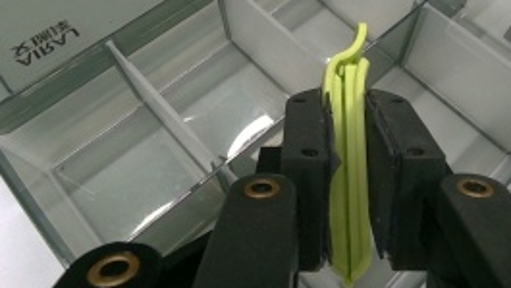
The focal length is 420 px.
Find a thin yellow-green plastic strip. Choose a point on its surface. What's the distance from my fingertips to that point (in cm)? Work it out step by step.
Where the fingertips would meet: pixel (353, 133), depth: about 11.2 cm
Thin yellow-green plastic strip: pixel (348, 84), depth: about 9.5 cm
Ahead = object depth - fingertip depth = 9.5 - 11.2 = -1.7 cm
Right of the fingertips: about -0.3 cm
Down from the fingertips: about -1.1 cm
Distance = sqrt(ahead^2 + right^2 + down^2) = sqrt((-1.7)^2 + (-0.3)^2 + (-1.1)^2) = 2.0 cm
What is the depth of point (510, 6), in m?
0.185
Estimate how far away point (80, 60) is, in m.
0.143
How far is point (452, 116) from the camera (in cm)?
18.2
